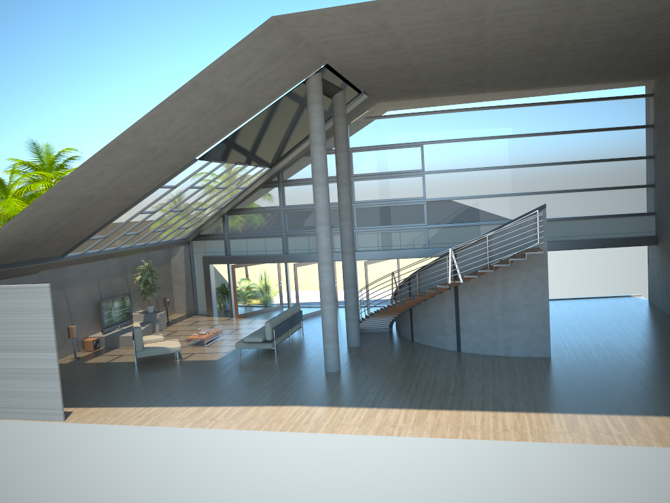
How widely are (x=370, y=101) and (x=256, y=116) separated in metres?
5.76

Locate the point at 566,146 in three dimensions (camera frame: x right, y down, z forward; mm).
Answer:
(7400, -3360, 18565)

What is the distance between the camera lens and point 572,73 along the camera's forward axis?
52.7ft

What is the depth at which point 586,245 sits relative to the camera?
18492mm

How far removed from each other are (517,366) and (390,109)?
10843 millimetres

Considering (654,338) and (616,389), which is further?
(654,338)

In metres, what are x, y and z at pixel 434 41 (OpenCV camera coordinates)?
(2.04, -4.29, 11.86)

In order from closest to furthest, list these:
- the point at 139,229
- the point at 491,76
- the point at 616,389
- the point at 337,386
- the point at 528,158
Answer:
the point at 616,389 < the point at 337,386 < the point at 491,76 < the point at 139,229 < the point at 528,158

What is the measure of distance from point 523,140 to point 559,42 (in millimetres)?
6268

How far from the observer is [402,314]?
16648 millimetres

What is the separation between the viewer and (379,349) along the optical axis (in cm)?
1552

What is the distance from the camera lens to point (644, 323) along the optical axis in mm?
16449

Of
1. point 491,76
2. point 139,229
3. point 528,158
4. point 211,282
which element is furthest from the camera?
point 211,282

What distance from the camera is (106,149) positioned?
10.8 m

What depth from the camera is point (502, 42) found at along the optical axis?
485 inches

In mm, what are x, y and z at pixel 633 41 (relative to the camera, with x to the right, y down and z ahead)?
(6659, -4675, 12935)

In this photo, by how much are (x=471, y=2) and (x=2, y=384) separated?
37.9ft

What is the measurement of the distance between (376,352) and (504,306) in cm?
353

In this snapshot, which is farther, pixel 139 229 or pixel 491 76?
pixel 139 229

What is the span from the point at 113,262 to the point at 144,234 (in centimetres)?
228

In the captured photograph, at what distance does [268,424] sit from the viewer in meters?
10.7

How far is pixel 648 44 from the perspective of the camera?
1334 cm
